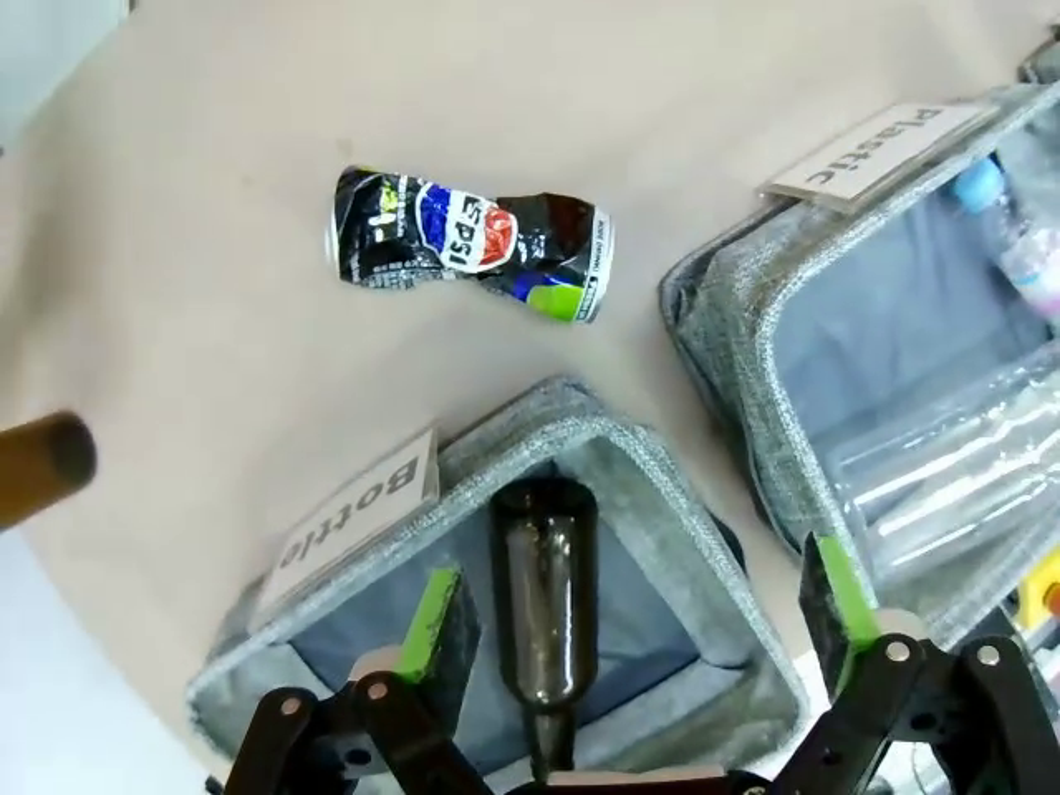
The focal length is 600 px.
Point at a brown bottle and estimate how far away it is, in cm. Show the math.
Pixel: (547, 615)
Endpoints: (499, 628), (597, 628)
Span in pixels = 597 - 499 = 98 px
True span ~ 5.0 cm
Distance = focal length * true span / span in pixels = 600 * 5.0 / 98 = 30.6 cm
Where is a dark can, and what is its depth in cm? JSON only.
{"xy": [472, 244], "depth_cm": 25.4}
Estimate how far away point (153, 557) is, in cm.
33.1
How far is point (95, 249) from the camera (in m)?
0.292
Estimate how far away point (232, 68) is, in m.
0.275
